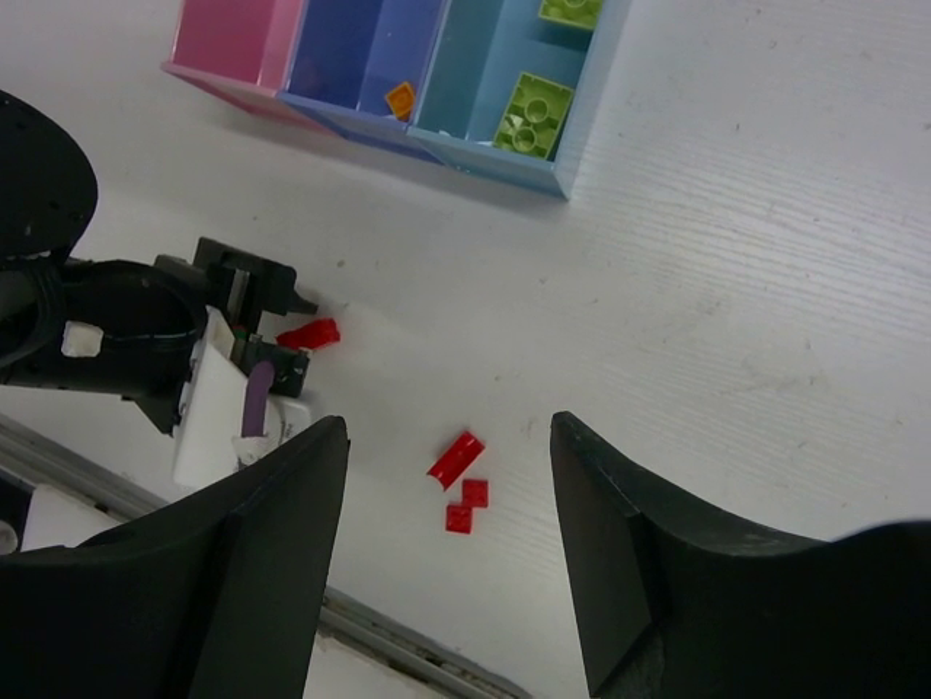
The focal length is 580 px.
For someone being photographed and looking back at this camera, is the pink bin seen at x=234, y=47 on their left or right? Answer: Right
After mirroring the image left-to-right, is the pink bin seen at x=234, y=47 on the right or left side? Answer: Right
